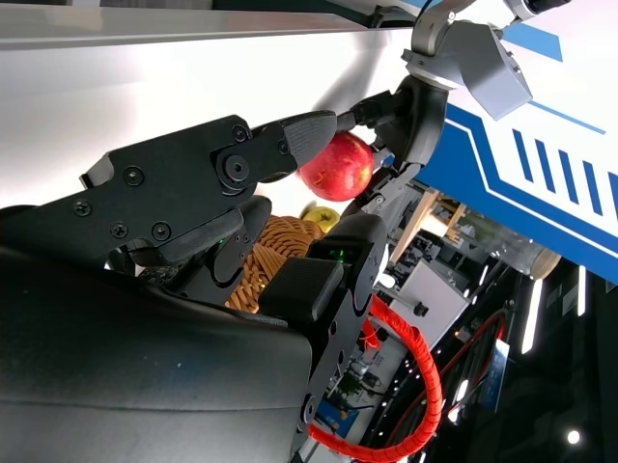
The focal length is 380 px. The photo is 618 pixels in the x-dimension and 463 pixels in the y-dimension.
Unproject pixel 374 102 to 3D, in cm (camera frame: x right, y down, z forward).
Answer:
(6.1, -12.9, 37.4)

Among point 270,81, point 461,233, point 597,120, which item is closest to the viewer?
point 270,81

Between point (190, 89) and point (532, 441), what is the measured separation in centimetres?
379.2

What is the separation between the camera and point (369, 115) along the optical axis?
0.38 meters

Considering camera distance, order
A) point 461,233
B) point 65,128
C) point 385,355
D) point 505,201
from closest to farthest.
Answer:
point 65,128 < point 505,201 < point 461,233 < point 385,355

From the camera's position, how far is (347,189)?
0.39m

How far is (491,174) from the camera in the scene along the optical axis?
3.684ft

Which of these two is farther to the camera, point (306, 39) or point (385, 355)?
point (385, 355)

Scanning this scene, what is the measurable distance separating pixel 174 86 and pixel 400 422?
5.04 meters

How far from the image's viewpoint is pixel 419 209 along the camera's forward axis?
1335 millimetres

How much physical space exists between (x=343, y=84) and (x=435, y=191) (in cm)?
103.1

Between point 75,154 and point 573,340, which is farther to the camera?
point 573,340

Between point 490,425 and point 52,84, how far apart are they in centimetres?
429.5

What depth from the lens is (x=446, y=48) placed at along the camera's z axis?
32.3 cm

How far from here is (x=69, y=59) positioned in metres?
0.14

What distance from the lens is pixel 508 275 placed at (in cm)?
485.8

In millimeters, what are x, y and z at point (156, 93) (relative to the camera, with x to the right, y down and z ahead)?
(-74, -68, 181)

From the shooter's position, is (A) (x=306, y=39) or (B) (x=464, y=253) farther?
(B) (x=464, y=253)

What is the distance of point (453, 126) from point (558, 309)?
356.1 centimetres

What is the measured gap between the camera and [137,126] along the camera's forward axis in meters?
0.18

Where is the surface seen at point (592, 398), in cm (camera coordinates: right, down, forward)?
(207.6, 122.0, 278.2)

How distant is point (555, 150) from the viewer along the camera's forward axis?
0.93m

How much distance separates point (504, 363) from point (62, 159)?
14.639 ft
